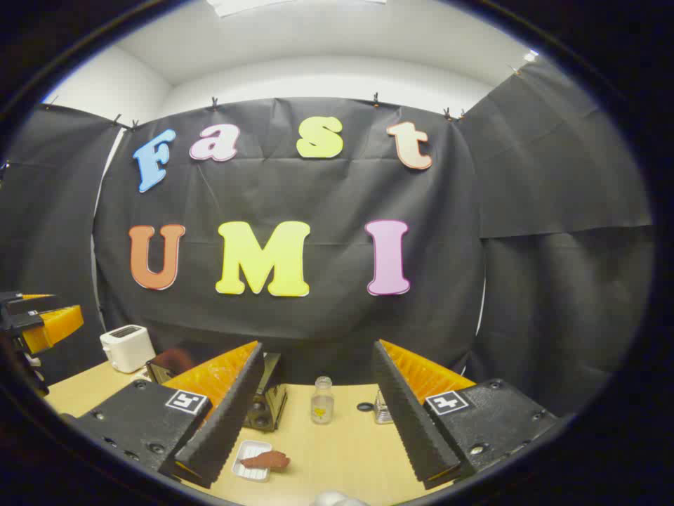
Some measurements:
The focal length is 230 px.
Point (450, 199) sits 79 cm from the camera.
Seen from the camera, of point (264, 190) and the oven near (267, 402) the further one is point (264, 190).
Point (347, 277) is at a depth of 76 cm.
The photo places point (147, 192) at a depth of 68 cm.
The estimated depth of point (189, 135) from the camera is 70 cm.
